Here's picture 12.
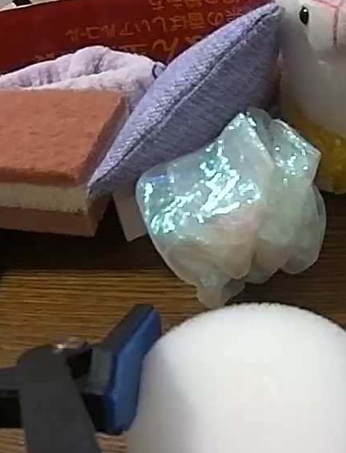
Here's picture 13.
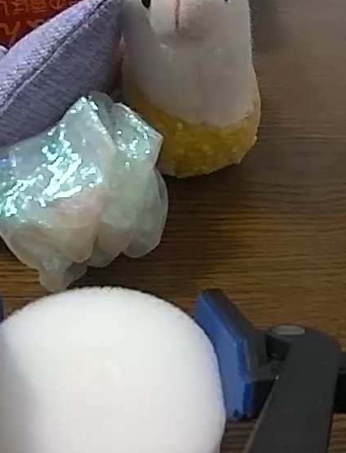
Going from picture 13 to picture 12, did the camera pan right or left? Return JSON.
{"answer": "left"}

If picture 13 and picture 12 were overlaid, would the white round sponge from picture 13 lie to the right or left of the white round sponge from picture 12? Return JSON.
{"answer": "left"}

